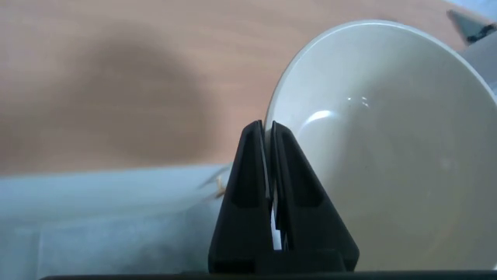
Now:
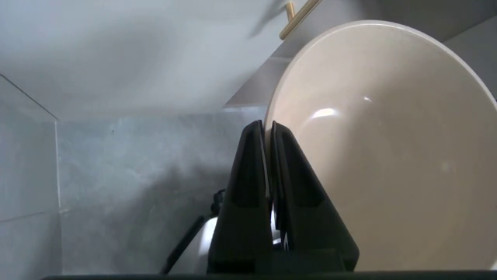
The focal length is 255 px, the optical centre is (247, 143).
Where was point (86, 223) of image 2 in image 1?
out of view
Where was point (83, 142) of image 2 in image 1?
[63, 240]
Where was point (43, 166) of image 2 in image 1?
[24, 269]
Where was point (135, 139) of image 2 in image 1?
[110, 233]
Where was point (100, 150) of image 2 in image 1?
[78, 246]
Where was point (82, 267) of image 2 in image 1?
out of view
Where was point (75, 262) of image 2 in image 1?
out of view
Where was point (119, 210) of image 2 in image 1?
out of view
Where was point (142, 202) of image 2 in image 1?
out of view
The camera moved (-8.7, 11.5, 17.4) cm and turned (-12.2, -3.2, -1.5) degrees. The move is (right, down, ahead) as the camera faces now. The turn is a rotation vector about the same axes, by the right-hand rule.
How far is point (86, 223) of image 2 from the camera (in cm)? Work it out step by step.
Same point in image 1: out of view, so can't triangulate
Depth ≈ 69.2 cm
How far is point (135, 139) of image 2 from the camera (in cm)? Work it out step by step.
Same point in image 1: (110, 233)
Lens distortion: small
With the camera's turn undone = (110, 233) rotated by (12.2, 3.2, 1.5) degrees = (132, 171)
Parallax in y = 171 − 139 = 32 px
Pixels from centre = 171 − 143 = 28 px
Depth = (focal length × move down − pixels from centre × move ahead) ÷ parallax = (255 × 11.5 − 28 × 17.4) ÷ 32 = (2932.5 − 487.2) ÷ 32 = 2445.3 ÷ 32 = 76.4 cm
